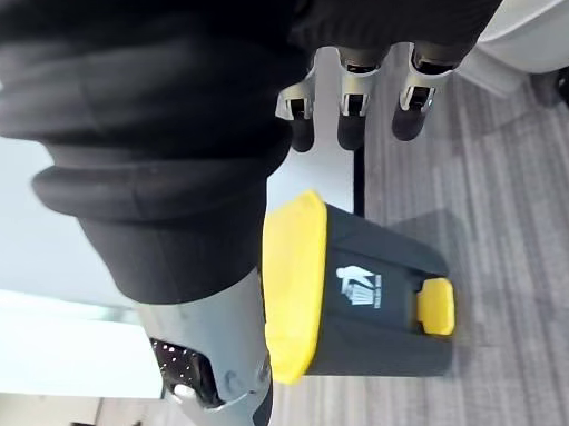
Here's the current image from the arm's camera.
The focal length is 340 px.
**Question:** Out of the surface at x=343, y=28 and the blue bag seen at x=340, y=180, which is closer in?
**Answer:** I can't tell, because I don't see any blue bag.

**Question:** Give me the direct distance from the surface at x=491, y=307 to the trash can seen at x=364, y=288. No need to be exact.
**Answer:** 246 mm.

